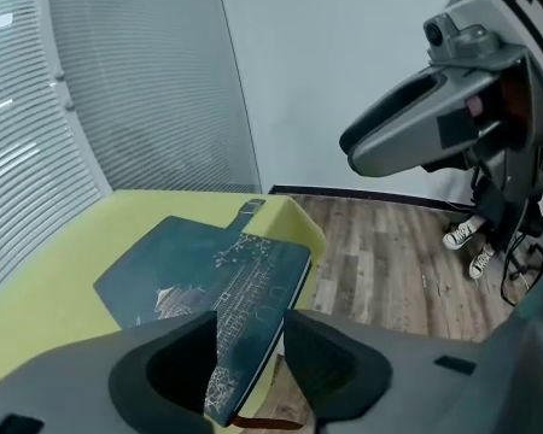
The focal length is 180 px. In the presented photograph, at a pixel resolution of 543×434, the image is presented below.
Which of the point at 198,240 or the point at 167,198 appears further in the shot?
the point at 167,198

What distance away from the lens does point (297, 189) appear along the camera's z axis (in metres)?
1.707

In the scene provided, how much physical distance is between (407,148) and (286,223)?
0.619 ft

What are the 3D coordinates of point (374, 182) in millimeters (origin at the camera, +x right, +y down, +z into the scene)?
(861, -286, 1429)

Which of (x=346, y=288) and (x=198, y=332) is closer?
(x=198, y=332)

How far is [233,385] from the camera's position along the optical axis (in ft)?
0.257

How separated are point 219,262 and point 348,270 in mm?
1013

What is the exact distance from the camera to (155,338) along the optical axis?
58 mm

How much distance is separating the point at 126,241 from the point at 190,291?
18.2 cm

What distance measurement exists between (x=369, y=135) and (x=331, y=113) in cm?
140.2

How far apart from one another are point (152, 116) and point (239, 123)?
2.179 feet

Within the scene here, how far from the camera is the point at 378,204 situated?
145.0cm

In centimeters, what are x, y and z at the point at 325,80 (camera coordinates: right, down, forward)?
(39.8, -96.2, 110.9)

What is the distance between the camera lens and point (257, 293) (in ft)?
0.421

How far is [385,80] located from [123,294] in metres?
1.605

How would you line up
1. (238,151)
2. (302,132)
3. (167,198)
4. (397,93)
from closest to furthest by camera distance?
(397,93) < (167,198) < (238,151) < (302,132)

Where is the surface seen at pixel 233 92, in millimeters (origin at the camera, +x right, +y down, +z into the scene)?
(-231, -823, 1045)

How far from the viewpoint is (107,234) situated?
0.254 metres

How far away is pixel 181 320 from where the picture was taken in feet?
0.263

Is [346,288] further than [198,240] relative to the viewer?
Yes

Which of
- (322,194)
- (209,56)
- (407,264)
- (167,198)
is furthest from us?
(322,194)

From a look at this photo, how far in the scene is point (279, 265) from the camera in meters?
0.148

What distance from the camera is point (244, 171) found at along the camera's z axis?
128.6cm
